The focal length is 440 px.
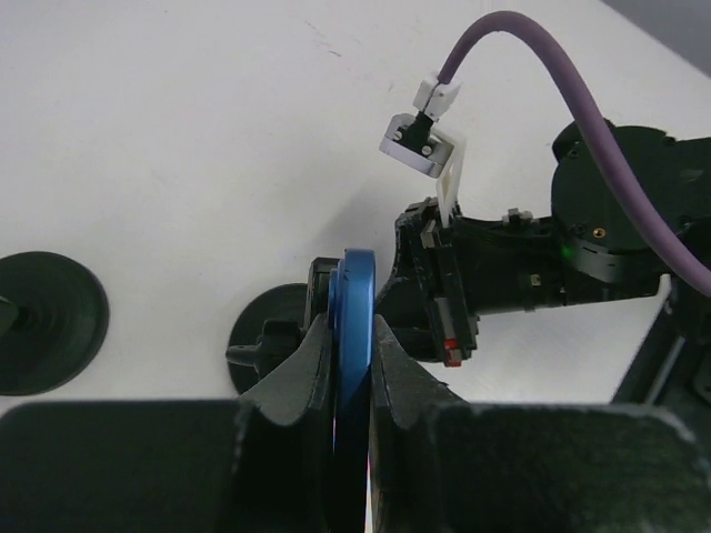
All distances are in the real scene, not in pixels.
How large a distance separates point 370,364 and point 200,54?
436mm

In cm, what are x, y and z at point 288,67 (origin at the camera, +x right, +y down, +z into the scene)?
(-7.1, -20.9, 43.9)

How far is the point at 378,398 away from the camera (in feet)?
0.262

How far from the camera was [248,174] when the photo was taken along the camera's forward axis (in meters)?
0.402

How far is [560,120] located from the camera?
0.465 meters

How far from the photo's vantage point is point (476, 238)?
25.0 cm

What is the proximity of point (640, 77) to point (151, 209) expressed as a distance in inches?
21.49

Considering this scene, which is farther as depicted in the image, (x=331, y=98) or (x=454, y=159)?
(x=331, y=98)

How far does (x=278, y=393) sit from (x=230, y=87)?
414mm

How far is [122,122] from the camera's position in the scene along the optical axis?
1.309 ft

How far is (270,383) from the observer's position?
8.7 centimetres

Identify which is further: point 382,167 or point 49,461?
point 382,167

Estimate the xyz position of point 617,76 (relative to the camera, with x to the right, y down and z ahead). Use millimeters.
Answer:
(295, -225, 492)

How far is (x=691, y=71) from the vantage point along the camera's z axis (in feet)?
1.666

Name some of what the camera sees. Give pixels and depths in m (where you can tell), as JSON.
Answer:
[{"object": "white tabletop", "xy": [168, 133], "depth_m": 0.402}, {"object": "black round-based phone stand", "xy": [269, 334]}]

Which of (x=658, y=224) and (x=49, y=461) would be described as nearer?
(x=49, y=461)

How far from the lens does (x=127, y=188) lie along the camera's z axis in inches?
15.07

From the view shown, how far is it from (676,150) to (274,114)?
340 mm
